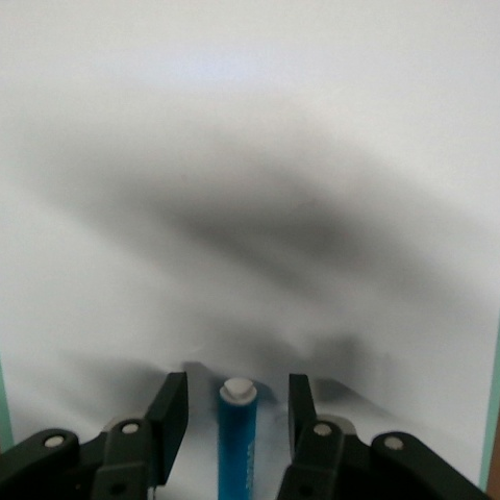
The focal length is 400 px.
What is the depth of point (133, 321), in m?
0.169
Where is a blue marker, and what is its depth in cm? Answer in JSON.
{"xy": [239, 443], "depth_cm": 16.1}
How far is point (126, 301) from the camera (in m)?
0.167
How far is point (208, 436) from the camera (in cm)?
17.8
